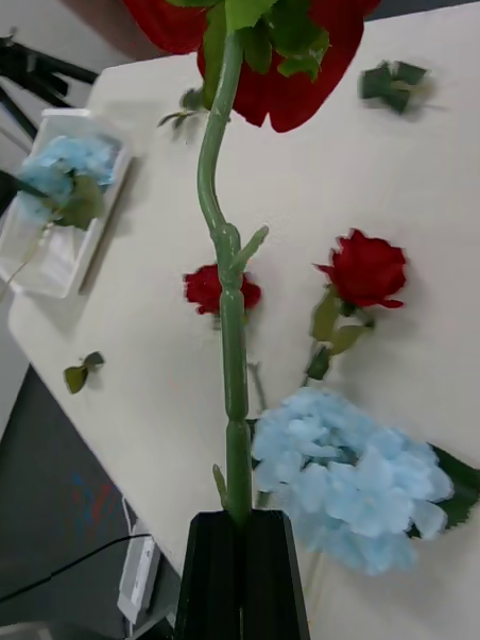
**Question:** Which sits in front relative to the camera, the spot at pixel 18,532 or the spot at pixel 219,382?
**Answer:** the spot at pixel 219,382

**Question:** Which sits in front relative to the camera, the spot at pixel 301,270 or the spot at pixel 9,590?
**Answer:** the spot at pixel 301,270

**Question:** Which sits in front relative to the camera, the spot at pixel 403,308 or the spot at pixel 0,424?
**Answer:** the spot at pixel 403,308

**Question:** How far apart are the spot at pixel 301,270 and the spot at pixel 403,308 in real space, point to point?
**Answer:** roughly 13.4cm

